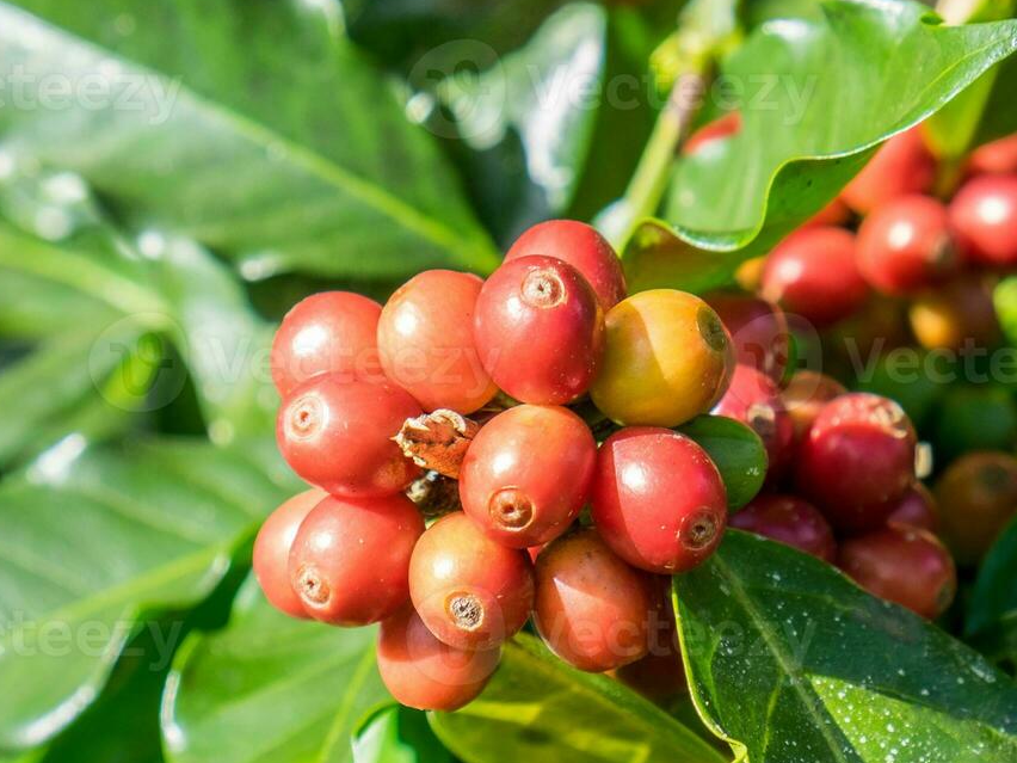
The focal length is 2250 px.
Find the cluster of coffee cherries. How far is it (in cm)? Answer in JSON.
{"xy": [494, 462], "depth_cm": 20.6}
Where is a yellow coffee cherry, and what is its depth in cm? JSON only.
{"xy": [661, 360], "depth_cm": 21.2}
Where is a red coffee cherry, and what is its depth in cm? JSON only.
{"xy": [541, 331], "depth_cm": 20.7}
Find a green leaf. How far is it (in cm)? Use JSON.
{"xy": [142, 80], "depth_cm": 29.7}
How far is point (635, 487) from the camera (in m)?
0.208
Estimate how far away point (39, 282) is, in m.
0.368
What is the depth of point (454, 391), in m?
0.219
